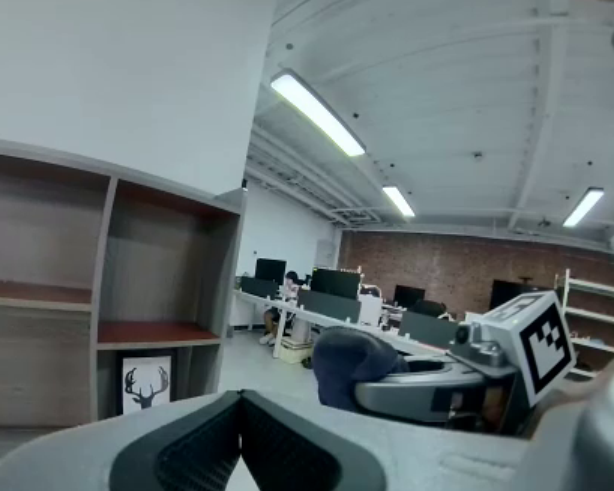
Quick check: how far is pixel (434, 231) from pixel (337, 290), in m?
In the real scene, pixel (434, 231) and pixel (337, 290) are separated by 3.40 meters, point to point.
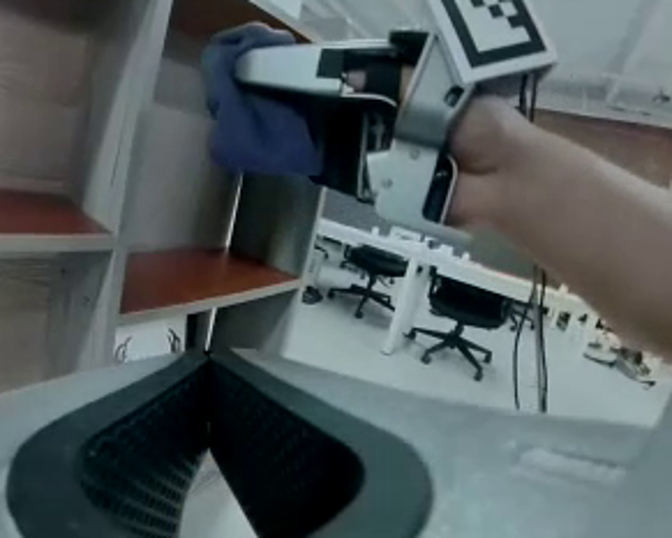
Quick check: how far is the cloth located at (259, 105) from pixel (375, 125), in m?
In the real scene, the cloth located at (259, 105) and pixel (375, 125) are separated by 0.08 meters, point to point.
